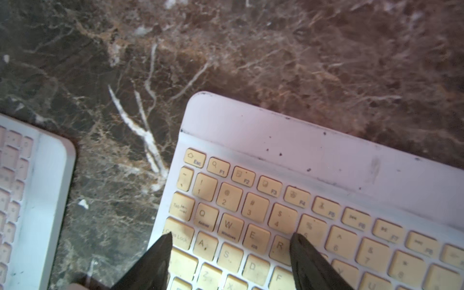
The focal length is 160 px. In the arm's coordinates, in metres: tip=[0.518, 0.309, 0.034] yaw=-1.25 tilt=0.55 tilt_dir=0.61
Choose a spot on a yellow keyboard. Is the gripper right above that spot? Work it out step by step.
Yellow keyboard: at (237, 212)
Where the gripper would land: (231, 239)
Offset right in the picture ≈ 0.004 m
Offset up in the picture ≈ 0.015 m
Picture right, in the arm's axes = (cos(yaw), sin(yaw)) = (cos(-1.25), sin(-1.25)) = (0.315, -0.949)
Picture up, in the arm's axes = (-sin(yaw), cos(yaw)) = (0.949, 0.315)
Move = offset right × picture right + offset up × picture up = 0.004 × (0.315, -0.949) + 0.015 × (0.949, 0.315) = (0.015, 0.001) m
New position = tip + move = (0.518, 0.309) + (0.015, 0.001) = (0.533, 0.310) m
Distance to move = √(0.015² + 0.001²) = 0.015 m
Lined up (within 0.02 m)? 0.015 < 0.02, so yes
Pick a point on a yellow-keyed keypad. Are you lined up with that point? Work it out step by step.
Yellow-keyed keypad: at (284, 215)
Where the gripper would land: (231, 239)
Offset right in the picture ≈ 0.030 m
Offset up in the picture ≈ 0.015 m
Picture right, in the arm's axes = (cos(yaw), sin(yaw)) = (cos(-1.25), sin(-1.25)) = (0.315, -0.949)
Picture up, in the arm's axes = (-sin(yaw), cos(yaw)) = (0.949, 0.315)
Move = offset right × picture right + offset up × picture up = 0.030 × (0.315, -0.949) + 0.015 × (0.949, 0.315) = (0.024, -0.024) m
New position = tip + move = (0.518, 0.309) + (0.024, -0.024) = (0.542, 0.285) m
Distance to move = √(0.024² + (-0.024)²) = 0.034 m
Lined up (within 0.02 m)? 0.034 ≥ 0.02, so no
